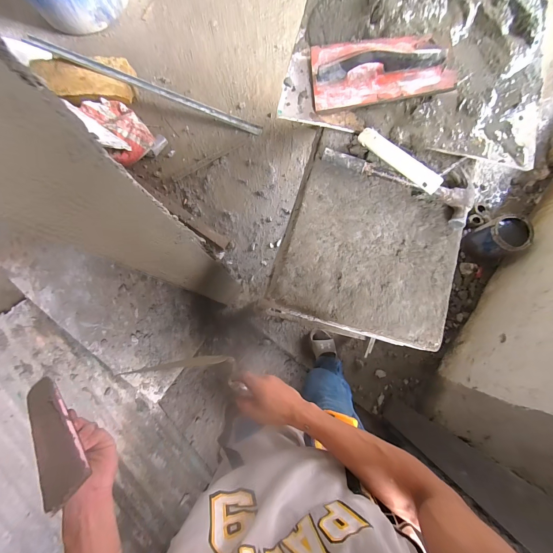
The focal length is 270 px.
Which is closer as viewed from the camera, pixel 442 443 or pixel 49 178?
pixel 49 178

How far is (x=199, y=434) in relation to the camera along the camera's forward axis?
1304 mm

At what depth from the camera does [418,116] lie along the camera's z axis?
0.575 metres

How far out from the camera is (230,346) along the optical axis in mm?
1360

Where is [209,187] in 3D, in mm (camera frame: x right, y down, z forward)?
(-369, -490, 1480)

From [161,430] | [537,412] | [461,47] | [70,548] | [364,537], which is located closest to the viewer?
[364,537]

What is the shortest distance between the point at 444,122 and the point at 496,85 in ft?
0.545

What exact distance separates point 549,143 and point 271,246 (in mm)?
1653

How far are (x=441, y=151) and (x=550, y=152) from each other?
1.531m

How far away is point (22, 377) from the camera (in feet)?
4.412

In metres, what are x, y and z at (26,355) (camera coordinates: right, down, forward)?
(-1.261, 0.398, 1.353)

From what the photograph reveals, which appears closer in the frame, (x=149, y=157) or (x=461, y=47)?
(x=461, y=47)

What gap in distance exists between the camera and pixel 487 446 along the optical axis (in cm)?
79.9

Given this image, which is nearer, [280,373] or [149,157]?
[280,373]

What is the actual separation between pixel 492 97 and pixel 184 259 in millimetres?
771

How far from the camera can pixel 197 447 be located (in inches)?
50.74

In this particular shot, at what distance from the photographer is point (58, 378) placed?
4.260 ft

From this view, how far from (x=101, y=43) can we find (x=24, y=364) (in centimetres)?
196.9

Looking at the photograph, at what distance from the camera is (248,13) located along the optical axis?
1733 mm

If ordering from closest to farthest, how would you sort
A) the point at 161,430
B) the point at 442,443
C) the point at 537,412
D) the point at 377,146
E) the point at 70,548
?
the point at 70,548 < the point at 377,146 < the point at 537,412 < the point at 442,443 < the point at 161,430

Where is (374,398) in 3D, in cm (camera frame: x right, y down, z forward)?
(45.1, 56.4, 123.5)

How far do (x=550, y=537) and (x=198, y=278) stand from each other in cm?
87.5

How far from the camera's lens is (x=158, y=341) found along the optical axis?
1.362 meters
